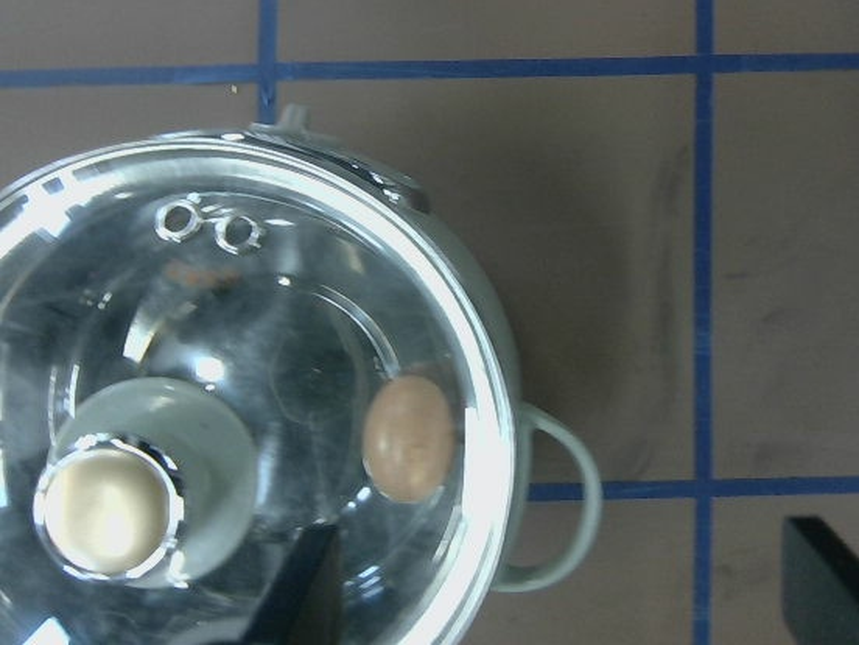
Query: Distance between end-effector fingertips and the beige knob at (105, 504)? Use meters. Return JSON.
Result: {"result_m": 0.154}
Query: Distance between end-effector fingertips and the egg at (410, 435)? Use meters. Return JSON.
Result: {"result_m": 0.137}
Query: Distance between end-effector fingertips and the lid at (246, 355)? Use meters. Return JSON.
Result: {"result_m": 0.207}
